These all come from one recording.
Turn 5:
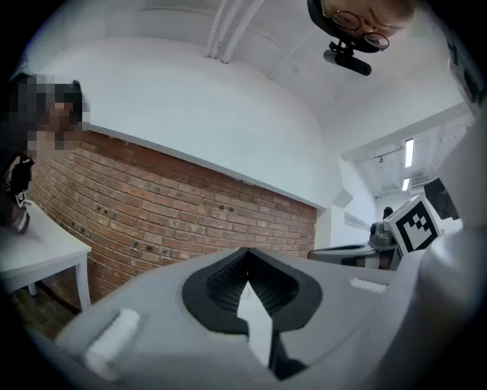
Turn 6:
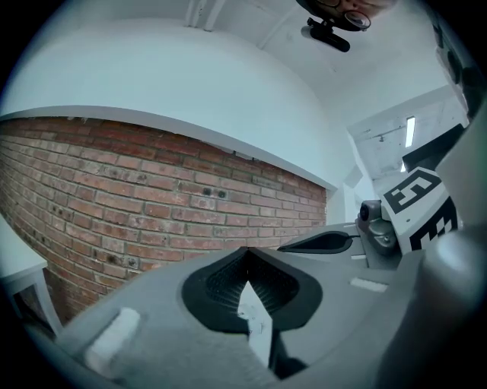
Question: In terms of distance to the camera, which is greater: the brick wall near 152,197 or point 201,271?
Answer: My answer is the brick wall near 152,197.

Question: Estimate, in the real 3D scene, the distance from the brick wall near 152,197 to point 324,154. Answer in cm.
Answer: Straight line: 119.4 cm.

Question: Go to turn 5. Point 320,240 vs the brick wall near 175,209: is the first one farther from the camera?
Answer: Yes

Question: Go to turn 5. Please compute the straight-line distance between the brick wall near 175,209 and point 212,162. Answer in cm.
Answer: Around 35.7 cm, point to point.

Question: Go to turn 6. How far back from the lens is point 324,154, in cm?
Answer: Roughly 83.9 cm from the viewpoint.

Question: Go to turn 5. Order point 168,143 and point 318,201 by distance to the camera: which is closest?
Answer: Closer: point 168,143

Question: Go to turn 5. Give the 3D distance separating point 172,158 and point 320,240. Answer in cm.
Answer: approx 155.2 cm

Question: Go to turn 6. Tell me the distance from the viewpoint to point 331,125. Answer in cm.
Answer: That's 107.7 cm.

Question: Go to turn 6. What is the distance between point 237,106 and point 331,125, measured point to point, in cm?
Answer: Around 131.1 cm.

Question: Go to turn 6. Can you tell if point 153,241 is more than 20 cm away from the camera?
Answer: Yes

